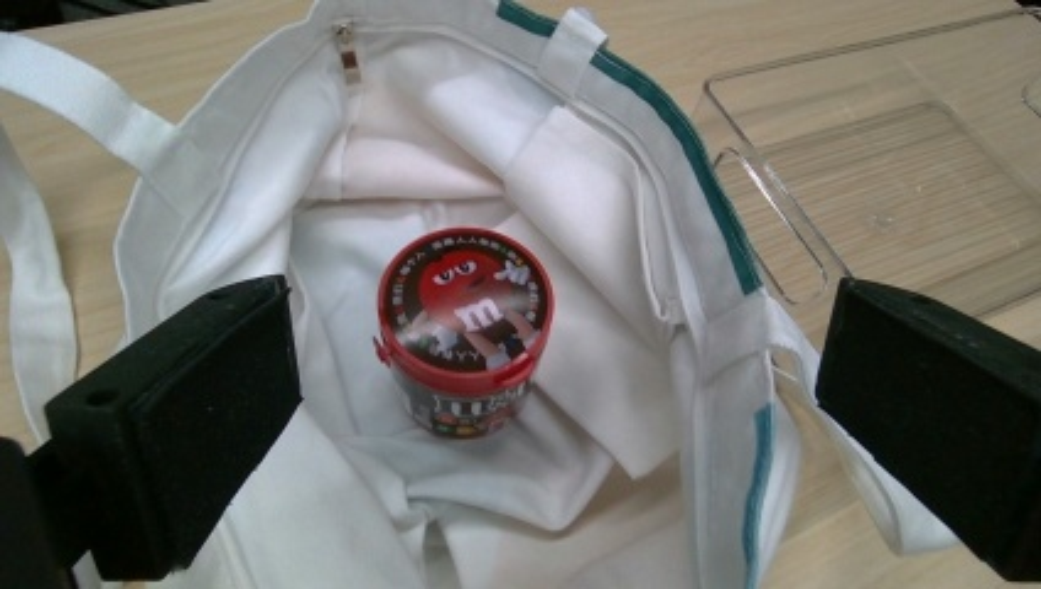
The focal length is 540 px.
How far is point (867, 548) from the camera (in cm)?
24.8
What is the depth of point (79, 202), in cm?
29.4
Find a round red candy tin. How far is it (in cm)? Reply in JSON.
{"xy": [465, 285], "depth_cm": 19.4}
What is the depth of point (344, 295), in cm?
28.0
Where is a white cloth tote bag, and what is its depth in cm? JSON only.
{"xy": [487, 123], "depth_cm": 28.0}
